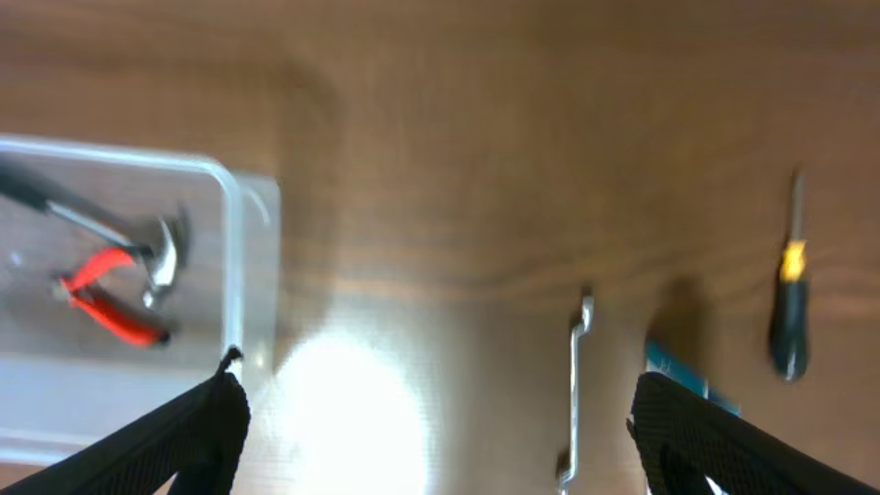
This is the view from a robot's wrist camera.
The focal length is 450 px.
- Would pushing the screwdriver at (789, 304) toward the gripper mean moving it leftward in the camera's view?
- Yes.
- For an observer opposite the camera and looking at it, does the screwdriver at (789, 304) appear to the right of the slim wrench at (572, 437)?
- No.
